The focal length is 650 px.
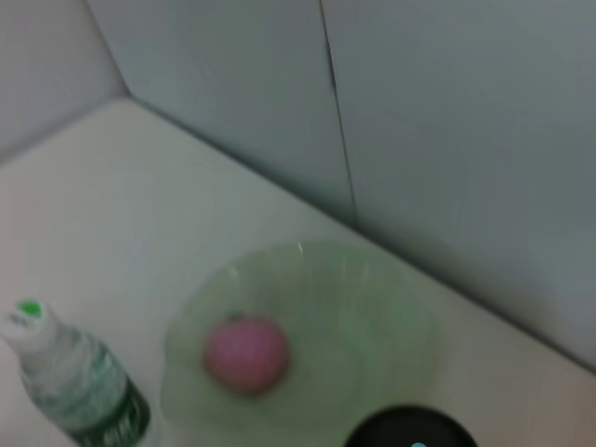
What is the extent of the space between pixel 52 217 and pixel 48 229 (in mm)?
17

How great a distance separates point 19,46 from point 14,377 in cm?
39.7

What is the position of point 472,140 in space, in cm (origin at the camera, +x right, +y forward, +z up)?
(12.2, 45.6, 5.8)

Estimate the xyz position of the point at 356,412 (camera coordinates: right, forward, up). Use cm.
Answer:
(4.6, 50.6, -14.7)

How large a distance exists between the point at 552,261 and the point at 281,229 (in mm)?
274

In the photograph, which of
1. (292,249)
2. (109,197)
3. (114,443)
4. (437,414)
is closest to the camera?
(437,414)

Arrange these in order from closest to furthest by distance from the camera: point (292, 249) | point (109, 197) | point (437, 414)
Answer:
point (437, 414) < point (292, 249) < point (109, 197)

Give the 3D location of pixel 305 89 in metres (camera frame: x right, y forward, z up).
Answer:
(0.006, 0.569, 0.117)

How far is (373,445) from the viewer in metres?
0.395

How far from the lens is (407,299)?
0.519m

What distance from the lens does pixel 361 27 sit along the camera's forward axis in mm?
466

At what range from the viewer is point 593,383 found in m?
0.491

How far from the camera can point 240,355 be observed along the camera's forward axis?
1.641ft

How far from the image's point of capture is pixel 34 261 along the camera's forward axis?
687mm

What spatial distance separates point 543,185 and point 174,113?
51.1cm

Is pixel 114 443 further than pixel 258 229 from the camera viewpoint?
No

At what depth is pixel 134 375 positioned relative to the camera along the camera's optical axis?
0.567 meters

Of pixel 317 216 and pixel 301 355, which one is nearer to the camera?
pixel 301 355

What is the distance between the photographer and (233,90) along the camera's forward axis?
66.5 cm

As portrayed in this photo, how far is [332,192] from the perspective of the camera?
25.70 inches

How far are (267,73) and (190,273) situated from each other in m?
0.204

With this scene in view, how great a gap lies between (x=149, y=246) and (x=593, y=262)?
421 millimetres

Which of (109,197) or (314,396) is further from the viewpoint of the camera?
(109,197)
